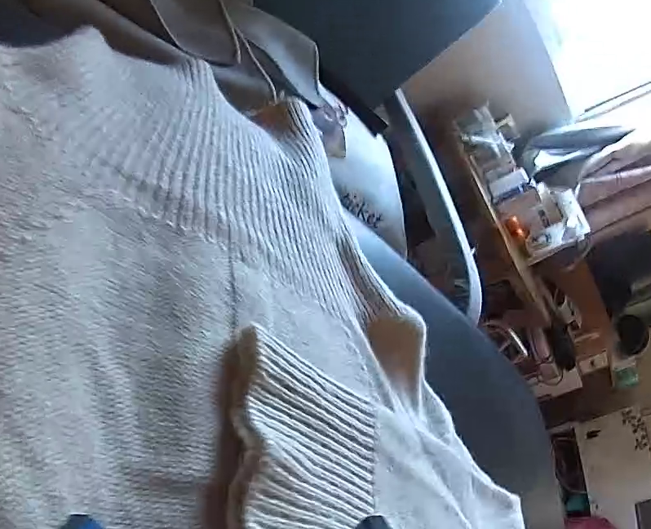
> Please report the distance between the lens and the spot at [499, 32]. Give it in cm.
115.1 cm.
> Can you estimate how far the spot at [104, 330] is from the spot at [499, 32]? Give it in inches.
51.6 in.
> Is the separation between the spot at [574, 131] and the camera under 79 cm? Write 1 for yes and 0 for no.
0
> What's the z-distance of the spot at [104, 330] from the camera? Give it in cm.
12.9 cm.
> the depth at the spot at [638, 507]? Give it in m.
1.928 m.
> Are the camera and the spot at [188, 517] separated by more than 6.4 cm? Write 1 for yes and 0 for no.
1
